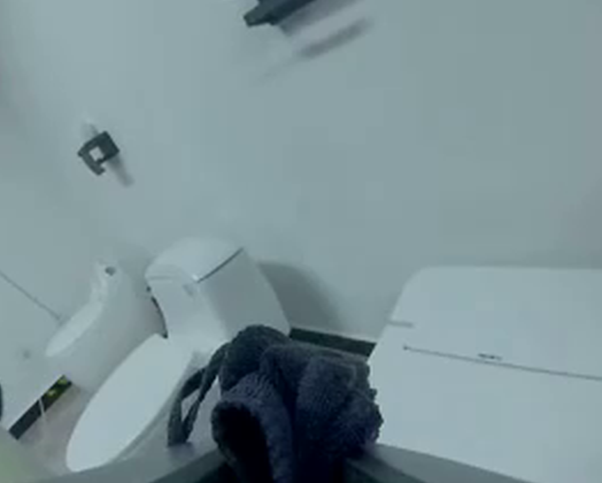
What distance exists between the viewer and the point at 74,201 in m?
2.102

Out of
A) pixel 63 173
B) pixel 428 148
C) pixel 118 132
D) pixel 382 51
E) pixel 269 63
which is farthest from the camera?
pixel 63 173

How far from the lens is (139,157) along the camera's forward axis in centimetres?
126.3

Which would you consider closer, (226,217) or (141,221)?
(226,217)

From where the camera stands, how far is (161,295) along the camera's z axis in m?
1.039

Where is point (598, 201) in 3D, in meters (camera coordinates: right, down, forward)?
(0.495, -0.074, 0.478)

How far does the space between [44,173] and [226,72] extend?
1.994 metres

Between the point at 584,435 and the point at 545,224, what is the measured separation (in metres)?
0.392

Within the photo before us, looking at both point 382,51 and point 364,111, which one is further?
point 364,111

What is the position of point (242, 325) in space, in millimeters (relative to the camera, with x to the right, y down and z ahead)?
(-156, 223, 895)

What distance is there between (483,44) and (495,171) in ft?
0.712

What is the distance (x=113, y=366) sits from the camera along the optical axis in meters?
1.571

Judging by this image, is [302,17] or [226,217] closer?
[302,17]

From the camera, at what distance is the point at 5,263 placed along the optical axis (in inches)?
71.45

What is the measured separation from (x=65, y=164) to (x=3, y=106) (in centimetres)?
76.9

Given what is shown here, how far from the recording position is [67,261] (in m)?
2.091

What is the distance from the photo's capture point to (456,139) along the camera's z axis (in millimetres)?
580

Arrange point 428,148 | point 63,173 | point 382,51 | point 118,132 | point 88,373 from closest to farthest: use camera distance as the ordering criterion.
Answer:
1. point 382,51
2. point 428,148
3. point 118,132
4. point 88,373
5. point 63,173

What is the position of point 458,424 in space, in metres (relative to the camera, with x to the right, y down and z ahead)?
(0.201, 0.228, 0.383)

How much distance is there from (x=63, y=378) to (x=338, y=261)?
89.65 inches

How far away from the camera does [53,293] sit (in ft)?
6.588

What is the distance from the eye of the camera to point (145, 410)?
29.26 inches

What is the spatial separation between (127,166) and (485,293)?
1.387m
